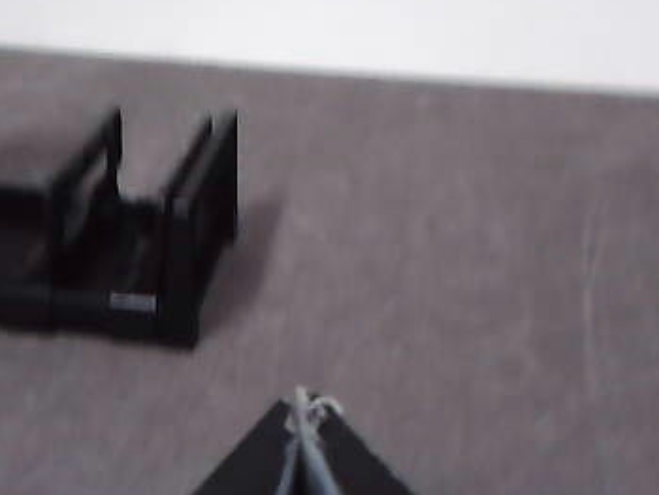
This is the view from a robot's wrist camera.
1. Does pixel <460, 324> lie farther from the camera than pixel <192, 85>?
no
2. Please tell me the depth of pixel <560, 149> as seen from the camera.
64cm
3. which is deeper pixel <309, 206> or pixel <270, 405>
pixel <309, 206>
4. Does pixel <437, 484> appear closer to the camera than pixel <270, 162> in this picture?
yes
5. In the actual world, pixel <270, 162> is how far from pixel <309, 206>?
7cm
